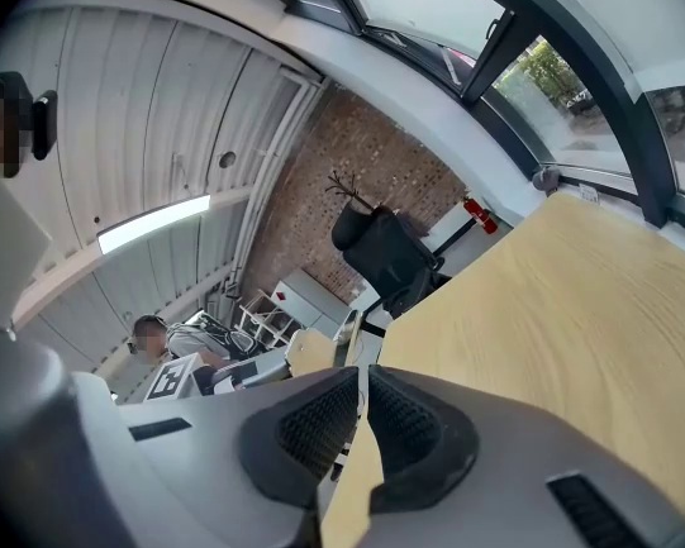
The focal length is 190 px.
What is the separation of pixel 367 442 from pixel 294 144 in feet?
10.222

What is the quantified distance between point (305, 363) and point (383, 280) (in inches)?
40.32

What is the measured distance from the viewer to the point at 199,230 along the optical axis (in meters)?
2.548

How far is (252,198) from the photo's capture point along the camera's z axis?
100.35 inches

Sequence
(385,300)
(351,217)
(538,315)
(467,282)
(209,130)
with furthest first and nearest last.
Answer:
(209,130) > (385,300) > (351,217) > (467,282) > (538,315)

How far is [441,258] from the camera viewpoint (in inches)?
87.09

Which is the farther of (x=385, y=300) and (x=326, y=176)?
(x=326, y=176)

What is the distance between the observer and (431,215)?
2.248m

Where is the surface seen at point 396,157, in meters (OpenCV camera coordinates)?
(0.643, -1.434, 2.059)

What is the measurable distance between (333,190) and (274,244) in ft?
5.021

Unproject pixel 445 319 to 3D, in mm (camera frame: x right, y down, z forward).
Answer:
(226, 103, 382)

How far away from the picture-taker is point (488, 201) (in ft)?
4.766

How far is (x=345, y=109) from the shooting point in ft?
6.470

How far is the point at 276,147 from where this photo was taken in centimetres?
212.3

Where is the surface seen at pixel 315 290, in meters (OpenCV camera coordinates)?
(-0.458, 0.283, 3.278)

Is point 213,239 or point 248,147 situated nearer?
point 248,147

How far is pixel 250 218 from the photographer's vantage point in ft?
9.223

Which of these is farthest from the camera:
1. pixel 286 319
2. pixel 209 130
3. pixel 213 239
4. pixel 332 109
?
pixel 286 319

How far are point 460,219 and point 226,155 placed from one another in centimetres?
275.6

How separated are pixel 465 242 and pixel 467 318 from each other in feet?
6.949

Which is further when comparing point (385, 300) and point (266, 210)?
point (266, 210)

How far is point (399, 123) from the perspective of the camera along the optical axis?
1772 mm

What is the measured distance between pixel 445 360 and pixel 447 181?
2.370 meters
